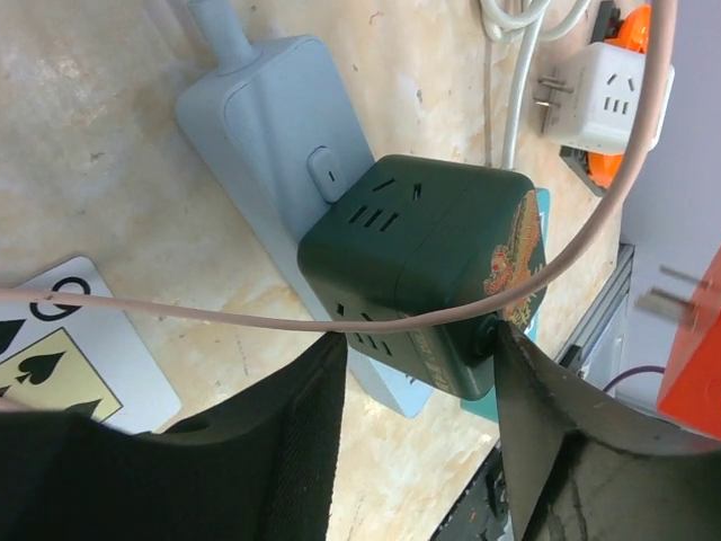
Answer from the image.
> When pixel columns are numbered from the left, which object has the smaller column index, the dark green cube socket or the light blue power strip?
A) the light blue power strip
B) the dark green cube socket
A) the light blue power strip
> Hand placement for shoving the light blue power strip away from the gripper: left or right side of it, from the camera's view?
A) right
B) left
A) right
> If y grows downward from the top of the photo, does the light blue power strip have a bigger y than the dark green cube socket?
A) yes
B) no
B) no
> Using screen coordinates where y increases downward, is the dy needed to move a cursor from the light blue power strip to the dark green cube socket negative or positive?
A) negative
B) positive
B) positive
